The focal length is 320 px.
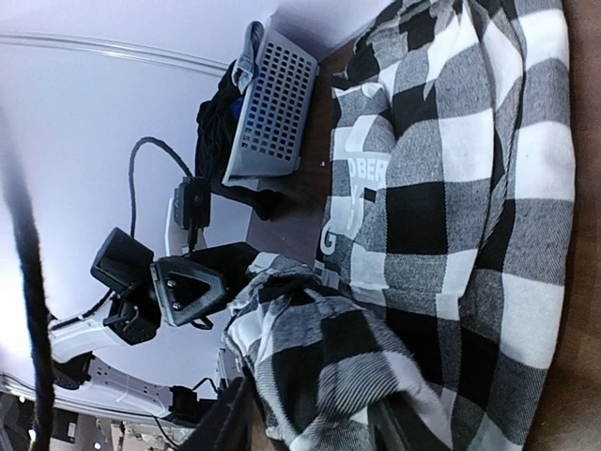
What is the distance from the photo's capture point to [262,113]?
41.4cm

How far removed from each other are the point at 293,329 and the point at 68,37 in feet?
2.782

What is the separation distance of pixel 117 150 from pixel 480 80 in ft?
2.451

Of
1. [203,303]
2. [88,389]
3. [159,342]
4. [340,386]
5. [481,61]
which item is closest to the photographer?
[340,386]

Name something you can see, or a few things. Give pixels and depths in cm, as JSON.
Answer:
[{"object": "white slatted basket", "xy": [272, 103], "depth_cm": 42.0}]

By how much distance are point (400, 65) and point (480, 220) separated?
150 millimetres

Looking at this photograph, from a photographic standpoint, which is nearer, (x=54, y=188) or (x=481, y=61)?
(x=481, y=61)

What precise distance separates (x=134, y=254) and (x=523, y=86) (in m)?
0.387

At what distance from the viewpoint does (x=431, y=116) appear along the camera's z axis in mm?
173

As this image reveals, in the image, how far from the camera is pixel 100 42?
0.562 m

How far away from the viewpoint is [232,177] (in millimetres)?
422

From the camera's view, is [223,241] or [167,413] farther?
[223,241]

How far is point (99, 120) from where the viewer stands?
2.043ft

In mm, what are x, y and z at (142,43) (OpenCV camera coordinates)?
(-370, -409, 579)

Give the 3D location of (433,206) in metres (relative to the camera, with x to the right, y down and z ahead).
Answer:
(0.073, -0.010, 0.171)

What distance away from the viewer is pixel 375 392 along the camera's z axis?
0.080 metres

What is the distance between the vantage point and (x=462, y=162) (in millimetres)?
158

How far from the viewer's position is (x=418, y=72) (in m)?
0.208
